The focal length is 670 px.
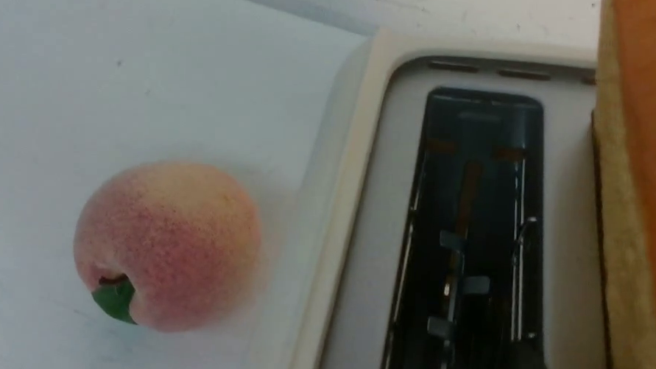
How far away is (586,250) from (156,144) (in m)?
0.305

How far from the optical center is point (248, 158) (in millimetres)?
395

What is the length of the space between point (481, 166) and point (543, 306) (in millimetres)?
45

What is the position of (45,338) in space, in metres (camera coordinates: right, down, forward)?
(-0.132, 0.072, 0.319)

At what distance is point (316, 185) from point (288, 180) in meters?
0.226

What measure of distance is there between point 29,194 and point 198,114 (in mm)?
106

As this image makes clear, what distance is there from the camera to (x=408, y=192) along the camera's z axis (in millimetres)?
161

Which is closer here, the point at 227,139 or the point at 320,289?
the point at 320,289

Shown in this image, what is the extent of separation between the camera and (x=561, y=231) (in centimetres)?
15.2

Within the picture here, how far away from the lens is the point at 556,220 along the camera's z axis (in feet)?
0.506

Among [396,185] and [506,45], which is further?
[506,45]

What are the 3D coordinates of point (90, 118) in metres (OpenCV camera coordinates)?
(-0.145, -0.040, 0.423)

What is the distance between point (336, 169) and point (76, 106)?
12.59 inches

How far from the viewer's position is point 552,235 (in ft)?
0.497

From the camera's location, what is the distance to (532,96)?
0.181m

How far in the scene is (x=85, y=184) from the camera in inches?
15.19

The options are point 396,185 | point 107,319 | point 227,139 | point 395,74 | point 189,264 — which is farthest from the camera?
point 227,139

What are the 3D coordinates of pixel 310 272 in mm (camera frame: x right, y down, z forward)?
(-4, 19, 141)

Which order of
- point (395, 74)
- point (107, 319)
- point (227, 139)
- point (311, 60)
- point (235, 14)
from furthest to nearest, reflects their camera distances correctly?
point (235, 14) > point (311, 60) > point (227, 139) > point (107, 319) > point (395, 74)

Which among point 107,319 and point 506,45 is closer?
point 506,45

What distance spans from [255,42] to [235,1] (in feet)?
0.170

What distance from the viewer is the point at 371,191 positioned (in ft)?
0.525

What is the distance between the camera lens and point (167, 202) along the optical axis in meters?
0.278
